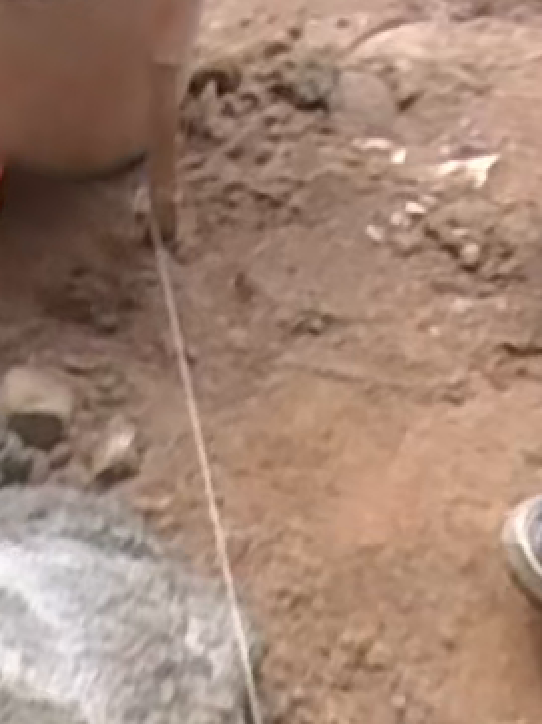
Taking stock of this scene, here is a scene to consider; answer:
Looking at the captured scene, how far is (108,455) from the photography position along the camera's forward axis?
2.030 feet

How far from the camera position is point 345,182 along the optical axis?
75.8 centimetres

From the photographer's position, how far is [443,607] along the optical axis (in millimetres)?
591

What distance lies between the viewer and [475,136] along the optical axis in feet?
2.60

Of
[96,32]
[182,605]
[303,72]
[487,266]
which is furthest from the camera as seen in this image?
[303,72]

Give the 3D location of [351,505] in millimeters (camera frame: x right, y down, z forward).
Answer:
(39, 69, 621)

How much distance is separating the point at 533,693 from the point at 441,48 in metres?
0.48

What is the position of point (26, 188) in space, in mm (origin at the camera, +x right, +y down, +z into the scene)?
(-151, -107, 747)

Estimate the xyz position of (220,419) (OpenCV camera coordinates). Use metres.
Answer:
(-0.028, 0.030, 0.662)

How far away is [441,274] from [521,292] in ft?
0.15

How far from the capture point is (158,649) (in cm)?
52.1

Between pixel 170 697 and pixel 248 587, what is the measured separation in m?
0.09

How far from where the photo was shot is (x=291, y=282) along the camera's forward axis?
719 millimetres

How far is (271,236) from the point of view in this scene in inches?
29.18

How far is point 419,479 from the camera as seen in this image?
0.64 metres

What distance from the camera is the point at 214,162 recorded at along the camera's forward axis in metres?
0.79

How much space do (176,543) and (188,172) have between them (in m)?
0.29

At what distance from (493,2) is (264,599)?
0.54 meters

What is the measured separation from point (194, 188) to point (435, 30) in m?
0.24

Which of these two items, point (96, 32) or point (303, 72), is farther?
point (303, 72)

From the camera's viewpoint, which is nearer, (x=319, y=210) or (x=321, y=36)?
(x=319, y=210)

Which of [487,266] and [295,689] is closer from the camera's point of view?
[295,689]

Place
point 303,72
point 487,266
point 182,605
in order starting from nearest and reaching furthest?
point 182,605, point 487,266, point 303,72
